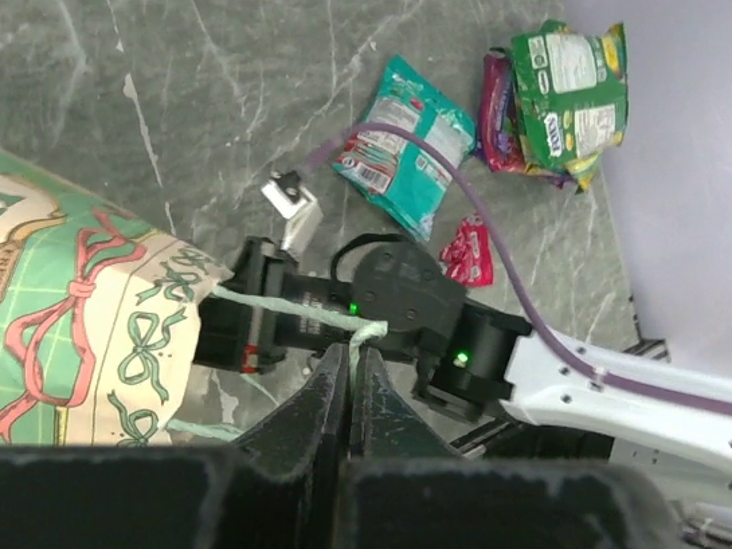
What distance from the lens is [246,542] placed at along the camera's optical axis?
45 millimetres

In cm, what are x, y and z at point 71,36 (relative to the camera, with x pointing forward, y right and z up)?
(44.3, -24.2, 19.5)

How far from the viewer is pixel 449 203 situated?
0.616 meters

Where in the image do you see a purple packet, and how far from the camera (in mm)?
(498, 112), 600 mm

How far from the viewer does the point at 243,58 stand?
0.512 metres

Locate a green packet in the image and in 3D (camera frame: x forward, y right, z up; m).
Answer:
(570,91), at (0.547, 0.213, 0.190)

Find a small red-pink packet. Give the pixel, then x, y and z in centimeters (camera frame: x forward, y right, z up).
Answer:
[466,253], at (57.7, 11.1, 2.3)

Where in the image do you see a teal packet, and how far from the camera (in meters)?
(399, 144), 0.539 meters

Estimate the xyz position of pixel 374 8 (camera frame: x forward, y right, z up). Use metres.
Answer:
(0.592, 0.009, 0.295)

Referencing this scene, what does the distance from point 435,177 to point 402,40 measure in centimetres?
16.9

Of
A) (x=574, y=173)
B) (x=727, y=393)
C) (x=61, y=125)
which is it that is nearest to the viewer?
(x=727, y=393)

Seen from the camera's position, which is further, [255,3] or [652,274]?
[652,274]

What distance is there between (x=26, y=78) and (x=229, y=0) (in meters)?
0.195

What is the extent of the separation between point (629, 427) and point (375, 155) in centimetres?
34.3

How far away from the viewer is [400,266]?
320 millimetres

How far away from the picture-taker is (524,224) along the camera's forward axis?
67.2 cm

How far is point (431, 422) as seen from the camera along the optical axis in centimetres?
57.7

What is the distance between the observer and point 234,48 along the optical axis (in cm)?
50.9

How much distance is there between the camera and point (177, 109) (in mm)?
478

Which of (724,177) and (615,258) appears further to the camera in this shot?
(615,258)

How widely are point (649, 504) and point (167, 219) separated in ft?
1.563
